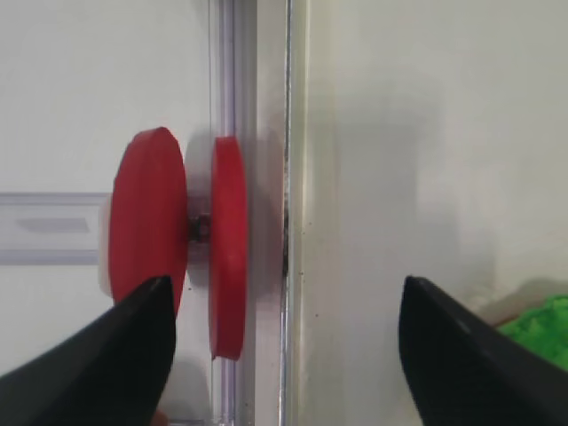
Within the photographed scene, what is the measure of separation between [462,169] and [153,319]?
0.17m

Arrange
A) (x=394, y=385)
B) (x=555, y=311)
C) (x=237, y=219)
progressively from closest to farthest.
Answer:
(x=237, y=219) < (x=555, y=311) < (x=394, y=385)

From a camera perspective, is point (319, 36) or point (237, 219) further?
point (319, 36)

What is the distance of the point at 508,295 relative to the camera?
21.8 cm

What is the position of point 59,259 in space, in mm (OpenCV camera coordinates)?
(-109, 32, 212)

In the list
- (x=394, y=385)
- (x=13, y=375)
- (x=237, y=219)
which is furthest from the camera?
(x=394, y=385)

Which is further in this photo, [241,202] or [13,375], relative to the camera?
[241,202]

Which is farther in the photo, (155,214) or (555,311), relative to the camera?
(555,311)

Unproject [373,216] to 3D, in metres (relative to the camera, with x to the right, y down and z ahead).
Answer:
(0.043, 0.012, 0.214)

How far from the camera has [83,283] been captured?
21.3 cm

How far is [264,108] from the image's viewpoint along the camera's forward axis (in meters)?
0.21

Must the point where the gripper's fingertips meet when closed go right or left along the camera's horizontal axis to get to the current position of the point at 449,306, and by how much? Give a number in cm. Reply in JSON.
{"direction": "right", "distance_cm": 3.6}

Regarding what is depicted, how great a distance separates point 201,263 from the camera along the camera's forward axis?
21.4cm

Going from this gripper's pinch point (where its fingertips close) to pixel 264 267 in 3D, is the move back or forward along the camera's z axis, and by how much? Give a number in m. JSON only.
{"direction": "forward", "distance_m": 0.094}

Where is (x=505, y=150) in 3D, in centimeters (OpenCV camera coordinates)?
(10.7, -2.1, 21.2)

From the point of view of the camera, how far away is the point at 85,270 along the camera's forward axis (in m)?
0.21

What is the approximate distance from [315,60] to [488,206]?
110 millimetres

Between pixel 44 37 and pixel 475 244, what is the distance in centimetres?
22.8

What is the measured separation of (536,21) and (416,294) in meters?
0.17

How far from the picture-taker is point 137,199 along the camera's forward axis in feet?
0.43

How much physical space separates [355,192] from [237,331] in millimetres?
100

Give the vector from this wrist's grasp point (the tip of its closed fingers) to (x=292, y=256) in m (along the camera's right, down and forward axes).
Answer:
(0.003, 0.003, 0.093)

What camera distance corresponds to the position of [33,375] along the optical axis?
72 mm

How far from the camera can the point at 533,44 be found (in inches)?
8.18

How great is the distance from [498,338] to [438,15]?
0.17 m

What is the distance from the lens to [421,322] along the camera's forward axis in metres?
0.10

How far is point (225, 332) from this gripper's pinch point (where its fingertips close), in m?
0.03
